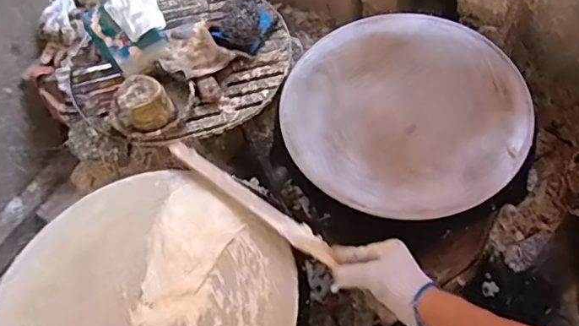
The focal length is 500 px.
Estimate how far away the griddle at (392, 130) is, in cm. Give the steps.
Opposite edges: (279, 117), (535, 117)
Real size ≈ 41.5 cm
Size in the image = 535 − 279 = 256 px
Distance from the camera = focal length × real size ÷ size in the image = 500 × 41.5 ÷ 256 = 81.1 cm
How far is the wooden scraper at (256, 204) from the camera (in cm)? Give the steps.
Opposite edges: (174, 142), (336, 263)
Real size ≈ 27.9 cm
Size in the image = √((336 − 174)² + (263 − 142)²) = 202 px
Distance from the camera = focal length × real size ÷ size in the image = 500 × 27.9 ÷ 202 = 69.1 cm
